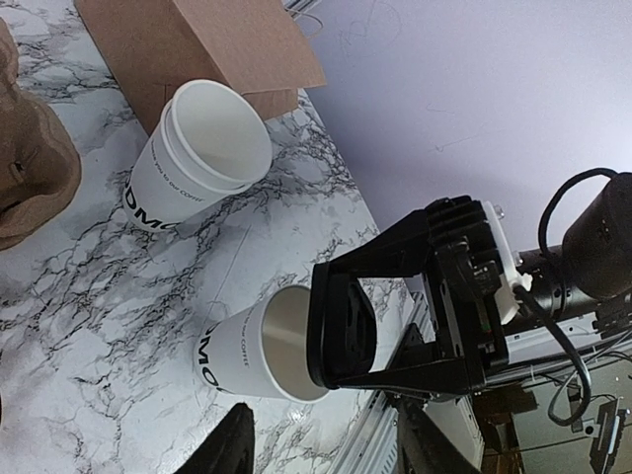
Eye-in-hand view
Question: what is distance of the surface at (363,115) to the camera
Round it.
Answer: Roughly 68cm

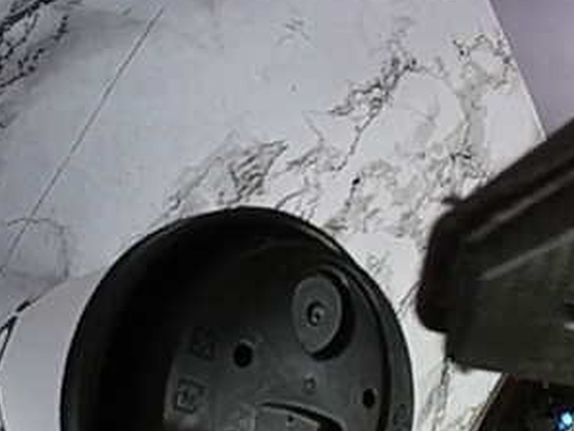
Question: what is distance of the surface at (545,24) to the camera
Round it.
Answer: Roughly 55cm

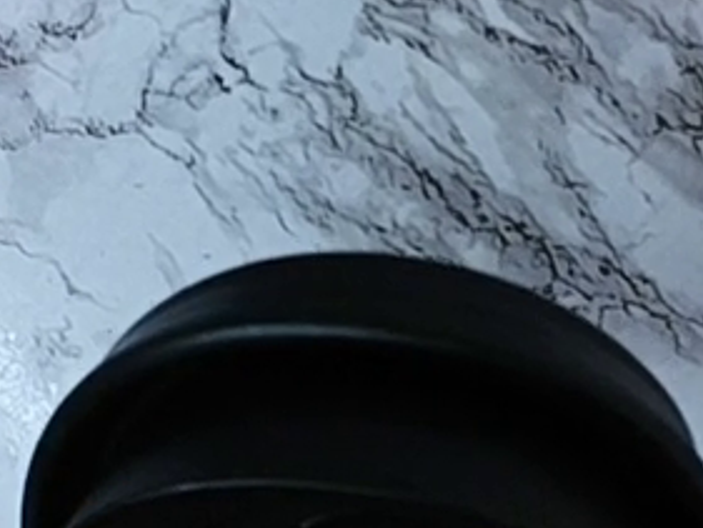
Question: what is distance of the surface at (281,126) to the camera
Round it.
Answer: Roughly 24cm

